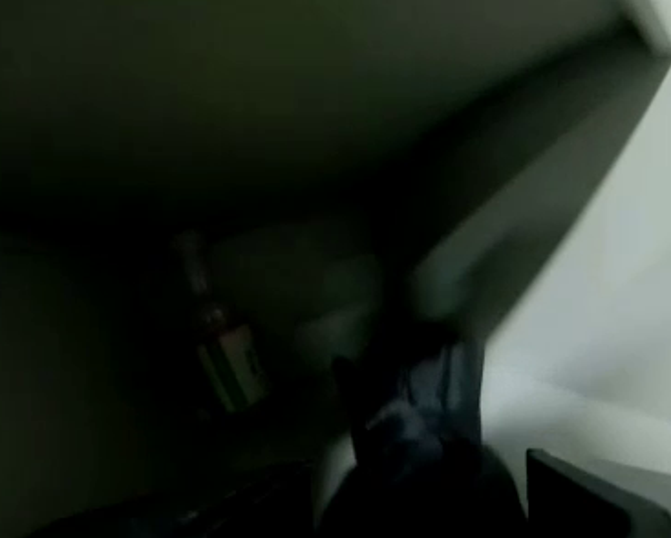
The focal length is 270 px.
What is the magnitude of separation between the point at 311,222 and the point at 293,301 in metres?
0.097

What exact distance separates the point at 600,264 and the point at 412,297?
23.6cm

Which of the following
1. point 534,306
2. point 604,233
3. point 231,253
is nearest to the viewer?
point 604,233

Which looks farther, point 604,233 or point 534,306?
point 534,306

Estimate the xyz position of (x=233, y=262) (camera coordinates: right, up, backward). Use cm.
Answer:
(-11.3, 0.8, -31.3)

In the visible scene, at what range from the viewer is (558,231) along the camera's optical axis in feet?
0.430

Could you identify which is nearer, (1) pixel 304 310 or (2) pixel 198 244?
(2) pixel 198 244

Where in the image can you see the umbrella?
(423, 421)

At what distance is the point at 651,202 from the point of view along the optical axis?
0.075 m

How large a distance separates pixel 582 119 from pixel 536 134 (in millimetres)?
32

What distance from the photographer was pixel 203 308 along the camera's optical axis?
27.1 centimetres

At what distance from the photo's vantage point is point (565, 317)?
0.441 ft

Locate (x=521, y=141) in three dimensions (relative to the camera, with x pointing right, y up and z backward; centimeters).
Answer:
(11.2, 8.6, -14.4)

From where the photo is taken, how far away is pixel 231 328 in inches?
10.75

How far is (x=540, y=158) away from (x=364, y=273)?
0.853 feet

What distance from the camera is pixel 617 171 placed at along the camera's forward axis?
0.089 meters

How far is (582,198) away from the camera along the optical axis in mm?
112

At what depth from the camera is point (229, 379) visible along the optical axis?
259 millimetres
